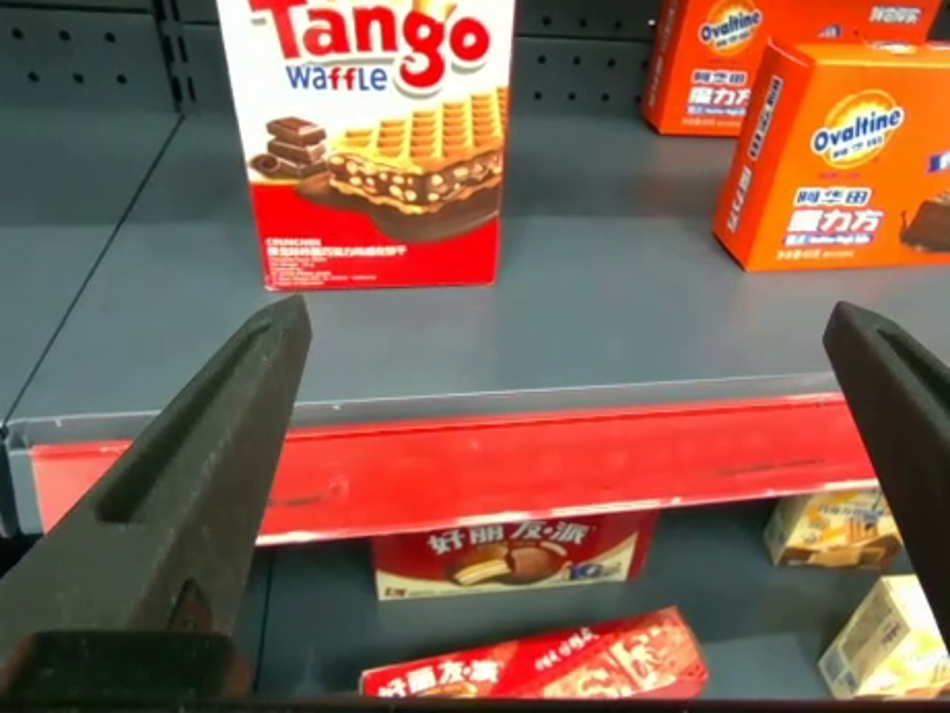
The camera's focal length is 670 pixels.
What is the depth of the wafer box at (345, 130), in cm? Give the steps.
True size: about 10.6 cm
Opposite edges: (240, 130), (507, 130)
Apparent size = 507 - 240 = 267 px
Depth = focal length * true size / apparent size = 670 * 10.6 / 267 = 26.6 cm
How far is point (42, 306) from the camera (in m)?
0.270
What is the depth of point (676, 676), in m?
0.503
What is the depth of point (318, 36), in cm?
24.9
